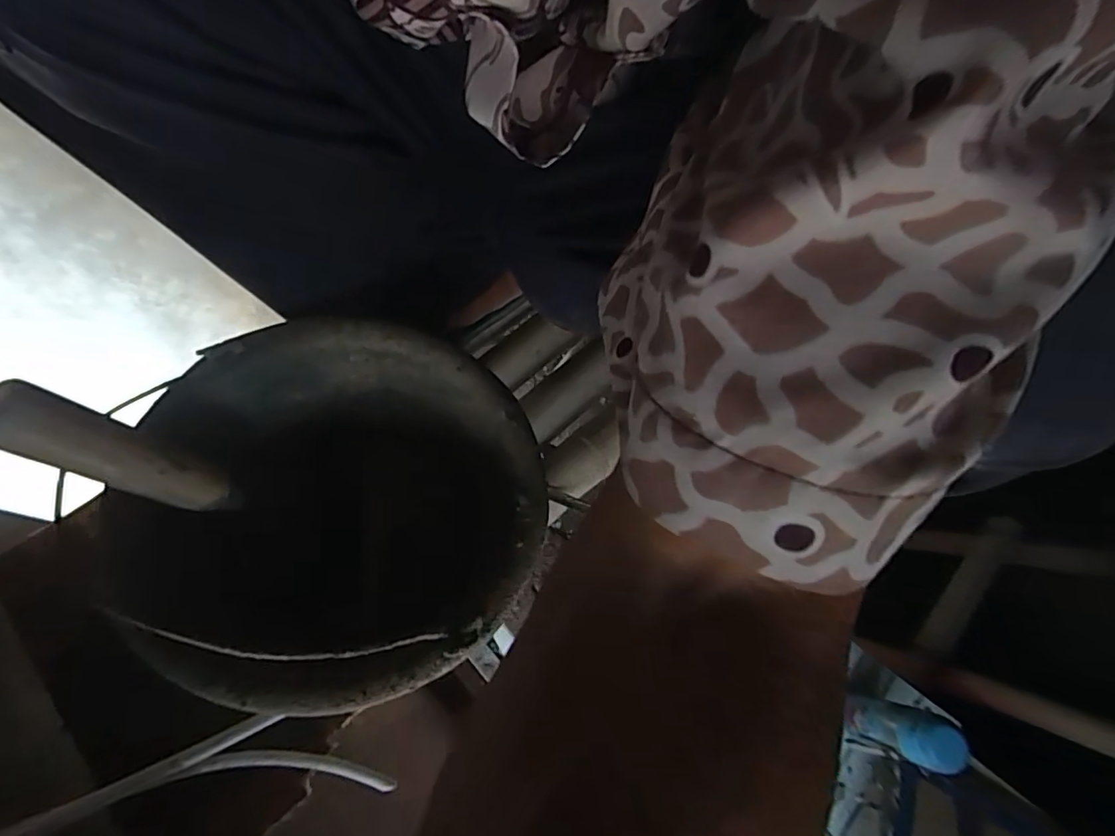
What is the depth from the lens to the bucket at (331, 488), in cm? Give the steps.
Edges: (98, 517), (547, 517)
Actual size across the line of sight ≈ 32.8 cm
Size in the image = 547 - 98 = 449 px
Focal length ≈ 520 px
Distance from the camera = focal length · actual size / size in the image = 520 · 32.8 / 449 = 38.0 cm
